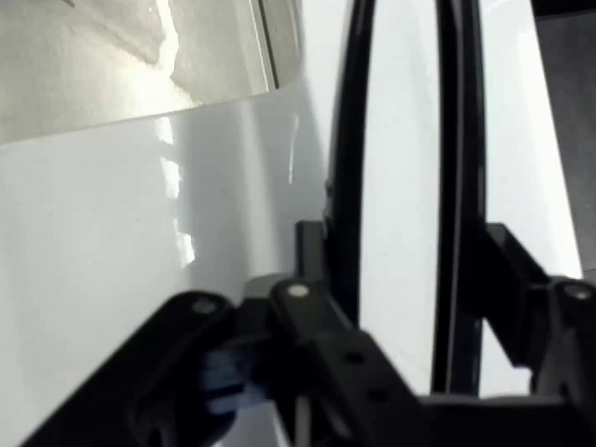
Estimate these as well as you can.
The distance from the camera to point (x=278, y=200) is 220 mm.
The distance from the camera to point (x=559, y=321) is 121 mm.
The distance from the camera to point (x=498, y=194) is 224 mm.
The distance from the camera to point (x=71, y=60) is 382 mm.
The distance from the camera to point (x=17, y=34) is 378 mm.
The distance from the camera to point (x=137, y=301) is 217 mm.
